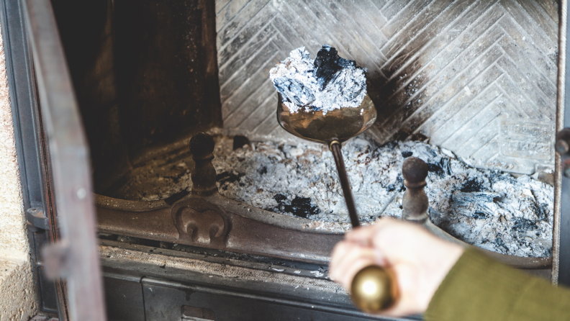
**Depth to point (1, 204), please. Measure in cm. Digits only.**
65.6

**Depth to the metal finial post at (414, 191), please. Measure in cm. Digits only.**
59.0

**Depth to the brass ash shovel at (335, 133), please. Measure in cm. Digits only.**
70.6

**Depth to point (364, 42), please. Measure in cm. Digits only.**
88.4

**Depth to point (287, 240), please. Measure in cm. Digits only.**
63.4

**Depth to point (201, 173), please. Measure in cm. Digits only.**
64.7

